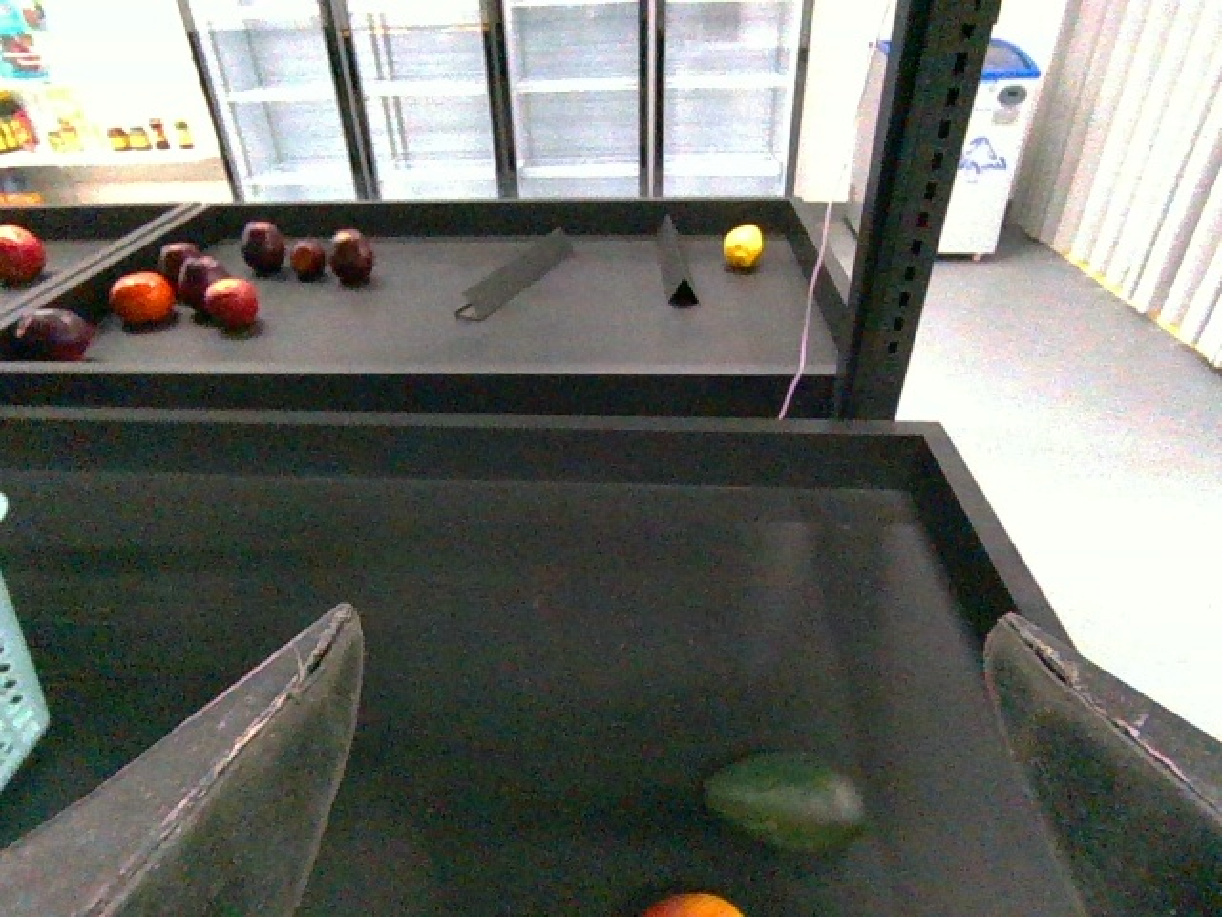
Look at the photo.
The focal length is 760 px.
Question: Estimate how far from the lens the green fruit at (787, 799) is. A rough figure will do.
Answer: 46 centimeters

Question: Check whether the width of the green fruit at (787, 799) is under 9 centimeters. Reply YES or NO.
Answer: YES

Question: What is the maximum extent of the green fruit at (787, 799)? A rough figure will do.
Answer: 9 centimeters

